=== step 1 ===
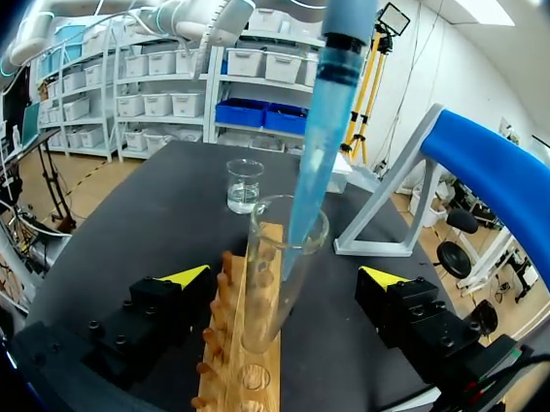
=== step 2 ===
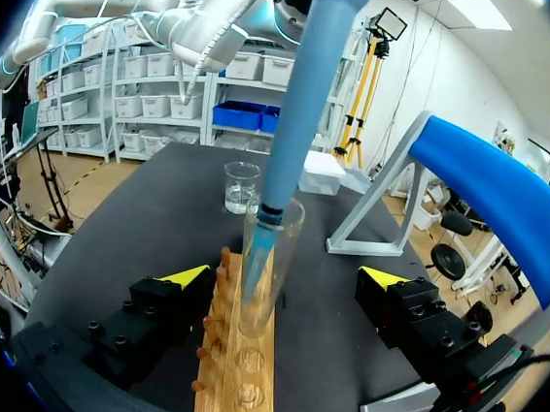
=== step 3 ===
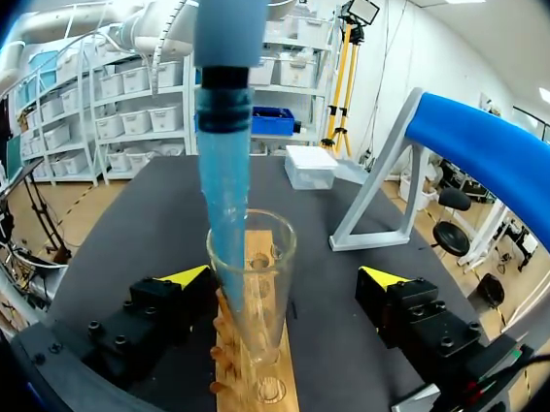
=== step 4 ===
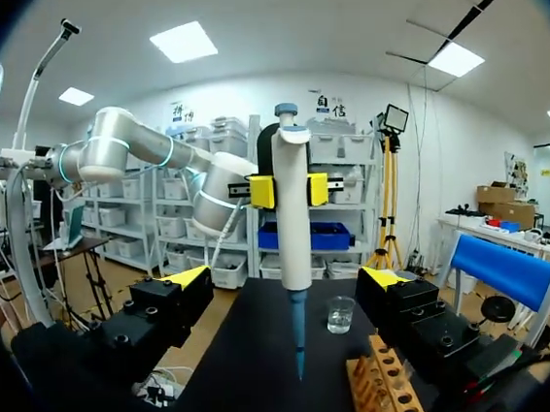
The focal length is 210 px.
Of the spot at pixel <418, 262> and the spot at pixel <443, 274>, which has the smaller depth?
spot at pixel <443, 274>
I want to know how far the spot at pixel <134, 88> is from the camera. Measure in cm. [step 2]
176.1
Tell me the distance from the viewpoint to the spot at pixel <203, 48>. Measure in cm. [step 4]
161.0
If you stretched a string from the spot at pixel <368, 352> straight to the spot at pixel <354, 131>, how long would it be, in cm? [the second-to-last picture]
246.2
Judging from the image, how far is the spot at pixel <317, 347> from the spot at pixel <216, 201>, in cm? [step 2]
32.2
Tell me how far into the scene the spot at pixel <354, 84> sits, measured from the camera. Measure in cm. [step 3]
190.4
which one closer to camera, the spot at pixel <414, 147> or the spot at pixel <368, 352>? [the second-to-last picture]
spot at pixel <368, 352>
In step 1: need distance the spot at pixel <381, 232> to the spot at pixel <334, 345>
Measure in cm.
26.9
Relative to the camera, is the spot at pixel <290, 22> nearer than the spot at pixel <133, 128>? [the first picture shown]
Yes.
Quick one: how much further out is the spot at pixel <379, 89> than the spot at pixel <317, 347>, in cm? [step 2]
164.2
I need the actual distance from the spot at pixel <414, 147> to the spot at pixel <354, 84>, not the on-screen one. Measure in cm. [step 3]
221.1
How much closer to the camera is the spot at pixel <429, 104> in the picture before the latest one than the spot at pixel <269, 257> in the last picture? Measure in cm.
202.5
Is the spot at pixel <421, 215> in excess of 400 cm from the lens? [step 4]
No.
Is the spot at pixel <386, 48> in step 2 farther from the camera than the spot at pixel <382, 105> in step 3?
No.
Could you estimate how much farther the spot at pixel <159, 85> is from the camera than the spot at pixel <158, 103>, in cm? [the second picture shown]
24.1
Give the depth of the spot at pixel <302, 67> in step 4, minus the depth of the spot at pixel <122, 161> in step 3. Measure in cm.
42.7
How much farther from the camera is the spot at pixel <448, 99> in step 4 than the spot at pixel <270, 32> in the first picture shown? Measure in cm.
80.2
